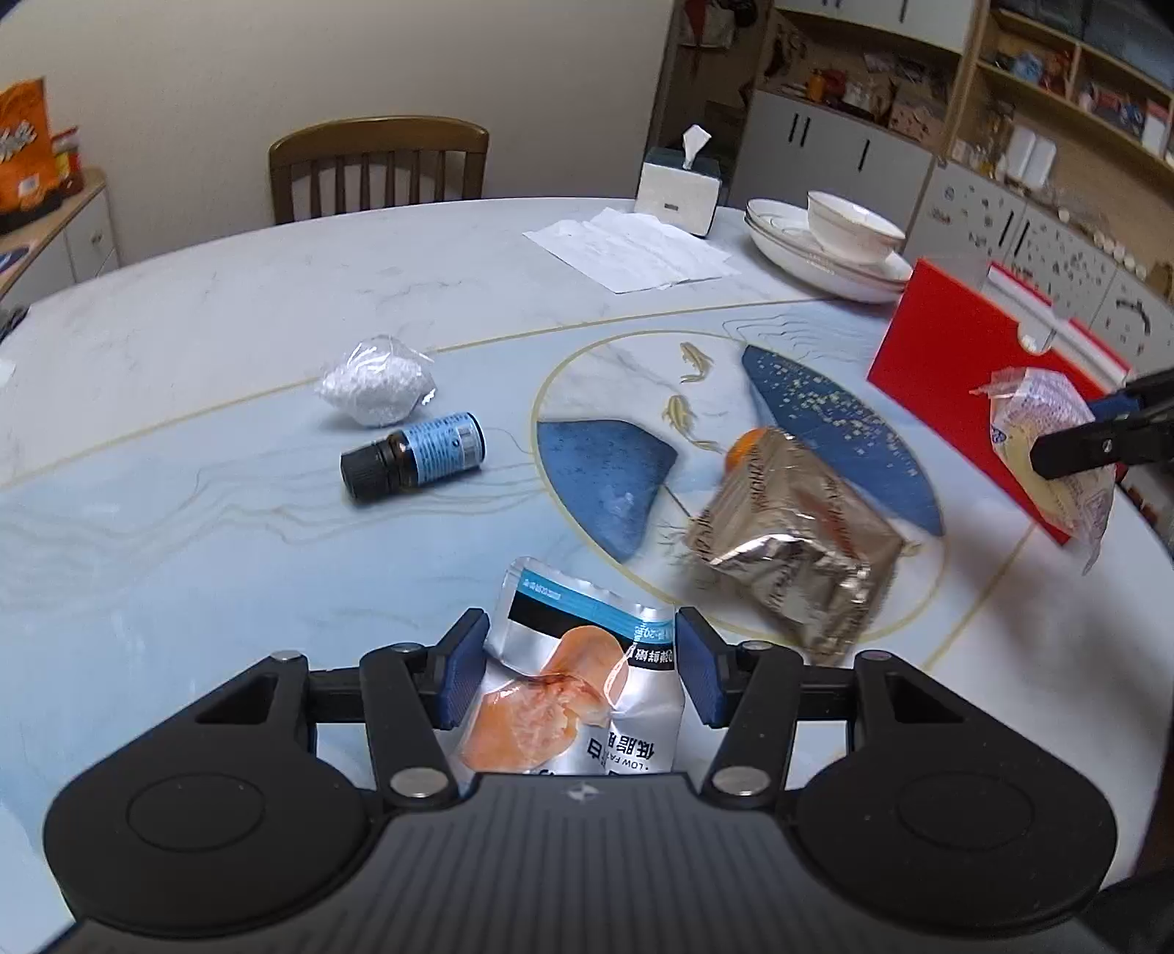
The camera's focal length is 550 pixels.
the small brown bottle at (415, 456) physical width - 3 cm.
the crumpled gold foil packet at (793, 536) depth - 19 cm.
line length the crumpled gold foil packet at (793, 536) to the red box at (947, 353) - 25 cm.
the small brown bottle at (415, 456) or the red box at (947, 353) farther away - The red box.
